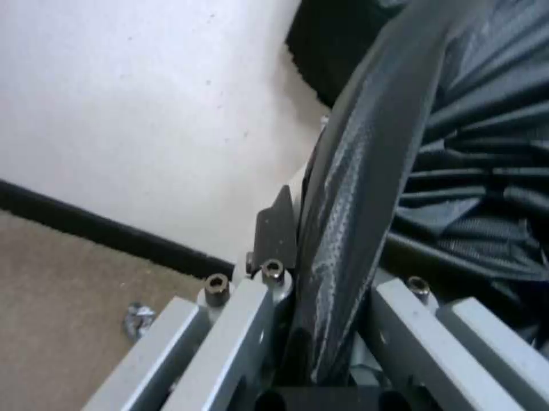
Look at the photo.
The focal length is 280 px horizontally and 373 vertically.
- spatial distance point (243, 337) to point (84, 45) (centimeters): 42.9
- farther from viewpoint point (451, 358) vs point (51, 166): point (51, 166)
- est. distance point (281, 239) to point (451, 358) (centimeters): 6.6
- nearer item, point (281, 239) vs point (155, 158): point (281, 239)
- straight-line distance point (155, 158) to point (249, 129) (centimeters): 16.5
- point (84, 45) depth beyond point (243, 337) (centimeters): 29.5
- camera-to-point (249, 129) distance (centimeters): 45.4
